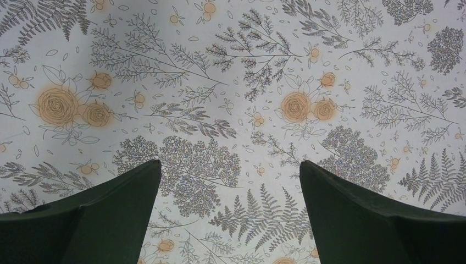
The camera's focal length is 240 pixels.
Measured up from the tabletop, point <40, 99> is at 0.0 cm.
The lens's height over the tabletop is 29.0 cm.
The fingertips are 14.8 cm off the tabletop.
